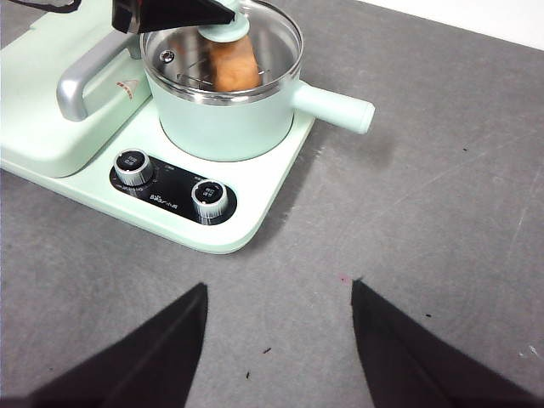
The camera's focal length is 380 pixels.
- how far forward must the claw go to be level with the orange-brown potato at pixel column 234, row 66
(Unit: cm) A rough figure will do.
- 29 centimeters
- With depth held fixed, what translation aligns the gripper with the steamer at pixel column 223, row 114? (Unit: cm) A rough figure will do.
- left: 5 centimeters, then up: 2 centimeters
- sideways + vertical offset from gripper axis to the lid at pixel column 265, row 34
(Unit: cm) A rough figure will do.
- left: 1 centimeter, then up: 9 centimeters
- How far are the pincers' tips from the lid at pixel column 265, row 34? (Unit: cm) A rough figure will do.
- 34 centimeters
